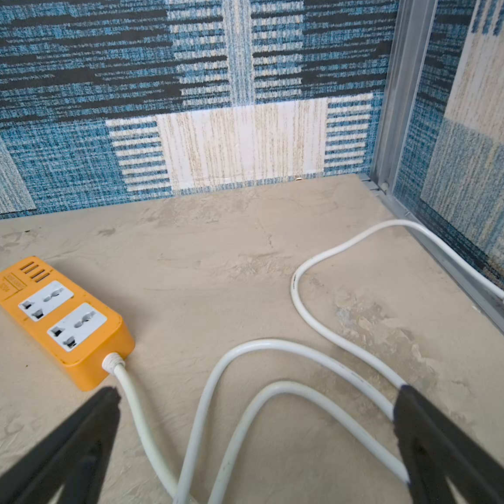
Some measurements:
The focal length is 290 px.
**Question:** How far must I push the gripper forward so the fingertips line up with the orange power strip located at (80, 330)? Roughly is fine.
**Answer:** 12 centimeters

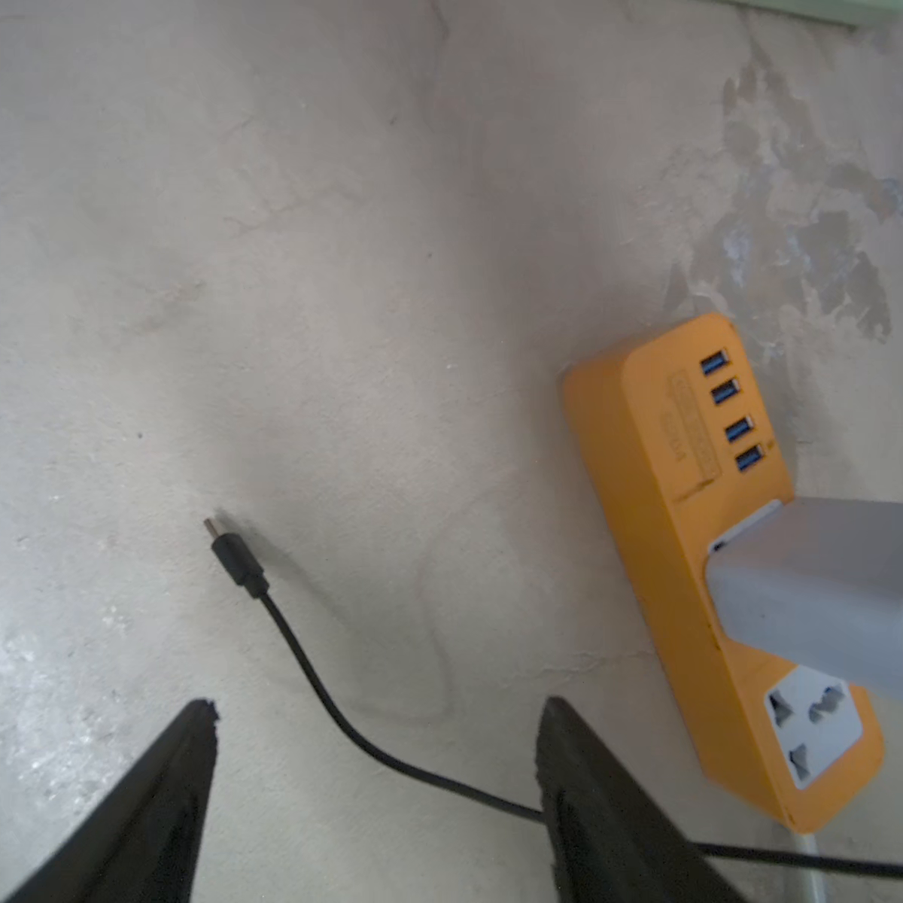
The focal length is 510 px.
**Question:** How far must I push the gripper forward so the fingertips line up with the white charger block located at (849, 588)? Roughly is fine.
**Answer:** 3 centimeters

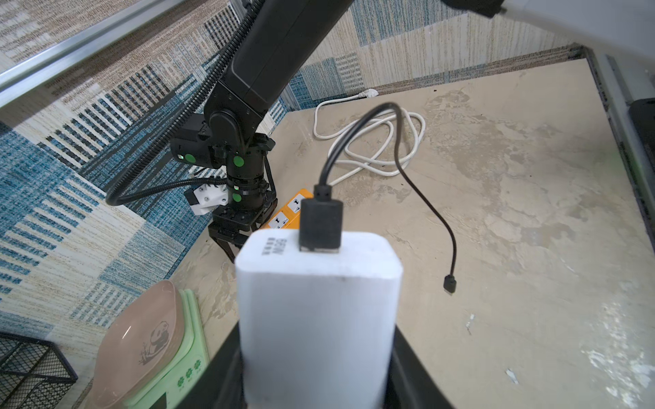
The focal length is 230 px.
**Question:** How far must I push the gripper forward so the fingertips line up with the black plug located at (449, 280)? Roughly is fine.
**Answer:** 15 centimeters

